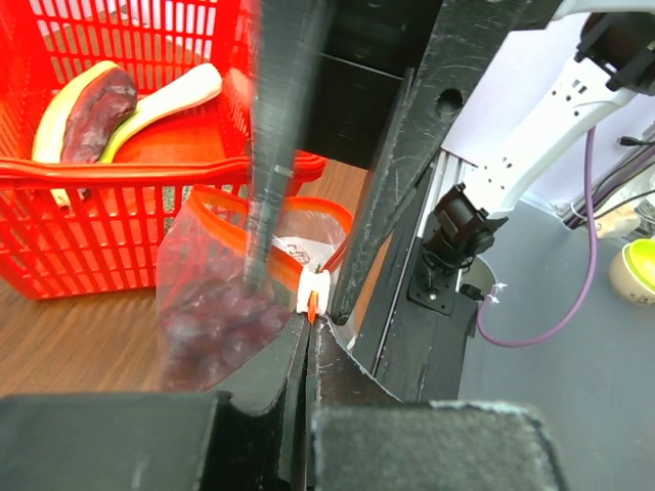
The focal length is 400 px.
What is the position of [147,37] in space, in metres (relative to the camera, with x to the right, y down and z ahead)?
(-0.303, -0.344, 0.641)

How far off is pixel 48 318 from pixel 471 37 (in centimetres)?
49.4

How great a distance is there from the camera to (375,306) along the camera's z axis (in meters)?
0.57

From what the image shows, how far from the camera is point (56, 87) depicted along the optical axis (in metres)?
0.61

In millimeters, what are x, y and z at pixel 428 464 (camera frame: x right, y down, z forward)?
(7, 17, 30)

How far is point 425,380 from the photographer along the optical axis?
0.52 meters

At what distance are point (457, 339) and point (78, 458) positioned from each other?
0.58 m

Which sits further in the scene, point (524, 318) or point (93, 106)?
point (524, 318)

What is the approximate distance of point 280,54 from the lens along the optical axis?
0.12 metres

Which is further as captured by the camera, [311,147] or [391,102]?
[311,147]

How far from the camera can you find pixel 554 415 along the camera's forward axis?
53.9 centimetres

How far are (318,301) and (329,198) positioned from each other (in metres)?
0.55

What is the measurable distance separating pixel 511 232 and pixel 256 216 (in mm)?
708

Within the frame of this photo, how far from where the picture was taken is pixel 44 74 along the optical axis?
1.932ft

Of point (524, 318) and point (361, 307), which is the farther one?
point (524, 318)

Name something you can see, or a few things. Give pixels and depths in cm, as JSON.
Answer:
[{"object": "white slider", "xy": [309, 292], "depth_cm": 13.4}, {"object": "white-green stalk", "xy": [175, 94], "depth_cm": 62.0}, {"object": "red-orange zipper", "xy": [312, 314], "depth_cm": 12.9}, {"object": "pink-red slice", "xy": [87, 107], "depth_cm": 54.0}]

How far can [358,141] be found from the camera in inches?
6.81

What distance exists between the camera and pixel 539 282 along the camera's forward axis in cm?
68.6
